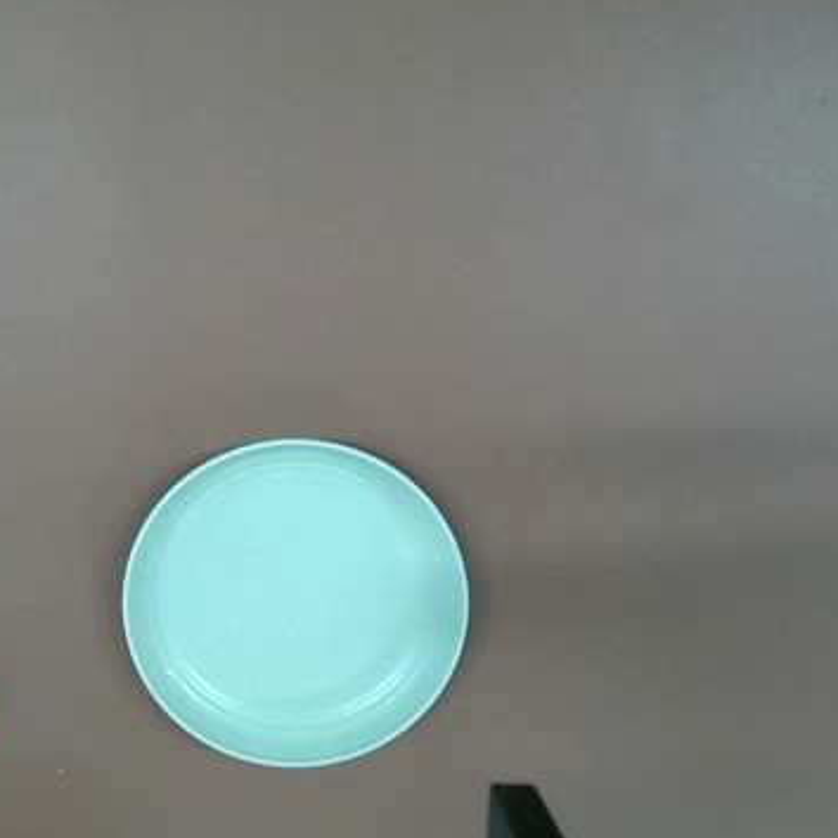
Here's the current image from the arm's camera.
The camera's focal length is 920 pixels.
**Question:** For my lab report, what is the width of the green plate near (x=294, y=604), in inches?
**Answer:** 7.8in.

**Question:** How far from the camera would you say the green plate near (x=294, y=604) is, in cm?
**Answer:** 54.8cm.

